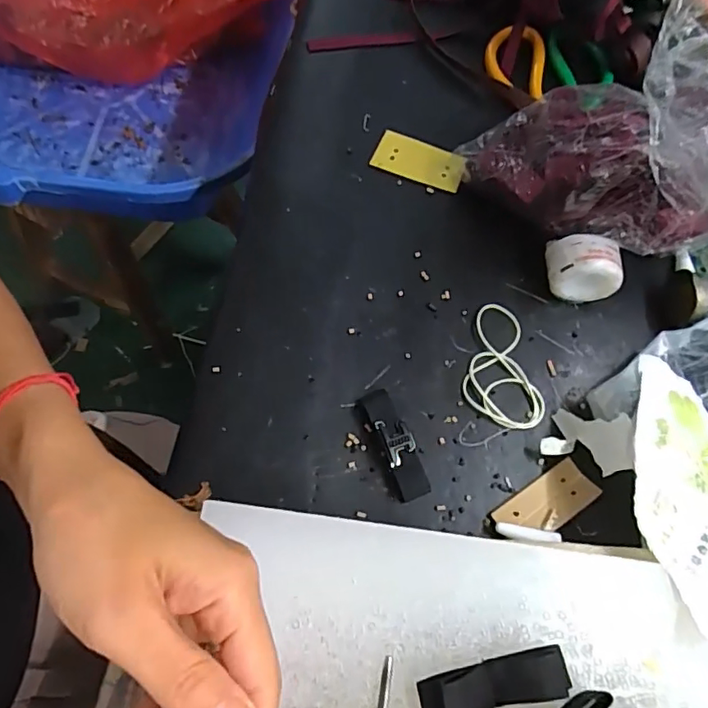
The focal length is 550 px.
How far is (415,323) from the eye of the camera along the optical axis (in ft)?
1.185

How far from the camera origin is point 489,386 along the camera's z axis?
0.347 metres

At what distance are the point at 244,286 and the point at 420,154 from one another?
173 mm

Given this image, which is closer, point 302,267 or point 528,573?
point 528,573

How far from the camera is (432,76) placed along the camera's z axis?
448 mm

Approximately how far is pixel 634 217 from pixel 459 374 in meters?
0.141

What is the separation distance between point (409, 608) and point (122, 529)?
137 mm

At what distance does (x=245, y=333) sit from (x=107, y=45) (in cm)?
57.1

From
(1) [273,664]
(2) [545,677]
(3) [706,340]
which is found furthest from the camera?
(3) [706,340]

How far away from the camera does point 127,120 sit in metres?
0.746

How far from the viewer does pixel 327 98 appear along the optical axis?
416 mm

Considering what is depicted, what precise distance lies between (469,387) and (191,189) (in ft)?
1.071

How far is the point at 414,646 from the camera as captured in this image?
24.9cm

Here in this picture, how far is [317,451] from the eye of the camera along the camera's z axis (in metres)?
0.323

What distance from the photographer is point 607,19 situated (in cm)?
41.3

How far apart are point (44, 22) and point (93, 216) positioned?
238 mm

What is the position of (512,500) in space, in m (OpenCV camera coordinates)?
(0.092, 0.085, 0.319)

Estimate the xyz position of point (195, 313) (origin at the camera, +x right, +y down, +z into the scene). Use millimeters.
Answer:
(-325, -83, 1134)

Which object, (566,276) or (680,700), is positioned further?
(566,276)

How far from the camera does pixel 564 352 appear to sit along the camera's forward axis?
0.362 metres

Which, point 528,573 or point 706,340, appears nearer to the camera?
point 528,573

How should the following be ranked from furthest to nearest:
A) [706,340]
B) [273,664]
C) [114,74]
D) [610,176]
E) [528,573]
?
1. [114,74]
2. [706,340]
3. [610,176]
4. [528,573]
5. [273,664]

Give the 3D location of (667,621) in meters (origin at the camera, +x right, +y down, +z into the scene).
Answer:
(0.148, 0.126, 0.260)
